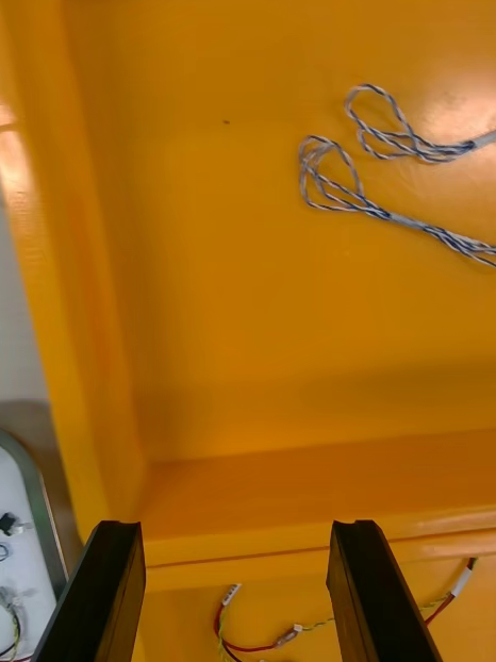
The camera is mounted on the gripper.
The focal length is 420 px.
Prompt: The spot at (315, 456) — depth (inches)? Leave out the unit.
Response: 11

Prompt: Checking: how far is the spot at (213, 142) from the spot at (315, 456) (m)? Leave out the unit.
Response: 0.20

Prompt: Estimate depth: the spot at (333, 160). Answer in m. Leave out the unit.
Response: 0.23

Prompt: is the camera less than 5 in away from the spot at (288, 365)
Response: no

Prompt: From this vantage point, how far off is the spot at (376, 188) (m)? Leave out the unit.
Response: 0.23

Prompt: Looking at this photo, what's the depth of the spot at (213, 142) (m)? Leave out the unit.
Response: 0.22

